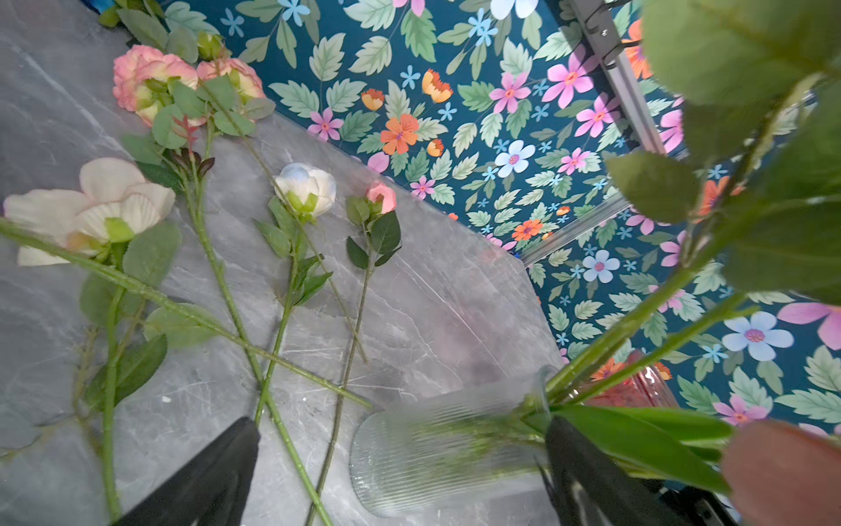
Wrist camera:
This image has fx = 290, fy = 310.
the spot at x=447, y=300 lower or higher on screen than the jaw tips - higher
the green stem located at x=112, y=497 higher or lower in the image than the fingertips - lower
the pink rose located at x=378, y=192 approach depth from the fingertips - 41 cm
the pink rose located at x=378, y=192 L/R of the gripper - left
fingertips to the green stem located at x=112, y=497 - 21 cm
